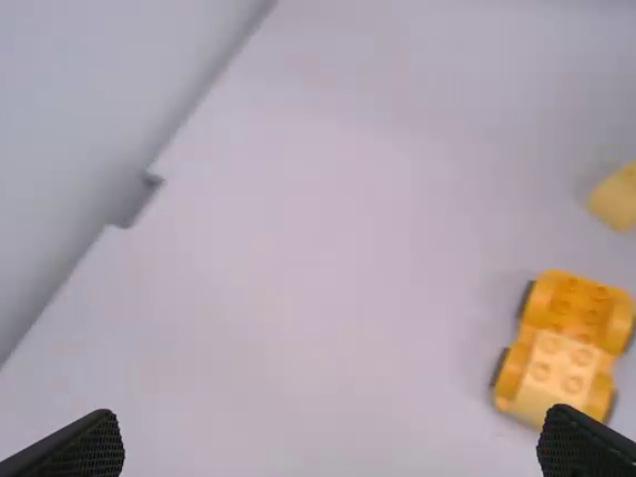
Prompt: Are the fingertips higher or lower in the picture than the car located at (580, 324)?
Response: The fingertips are lower in the picture.

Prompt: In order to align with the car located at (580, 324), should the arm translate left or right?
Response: Pretty sure it's right.

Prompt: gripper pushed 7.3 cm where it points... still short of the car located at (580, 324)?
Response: Yes

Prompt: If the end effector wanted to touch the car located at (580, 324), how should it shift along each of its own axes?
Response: The gripper should go 14.7 cm to the right, 6.7 cm down and 14.7 cm forward.

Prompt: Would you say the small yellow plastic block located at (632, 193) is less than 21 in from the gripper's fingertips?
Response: Yes

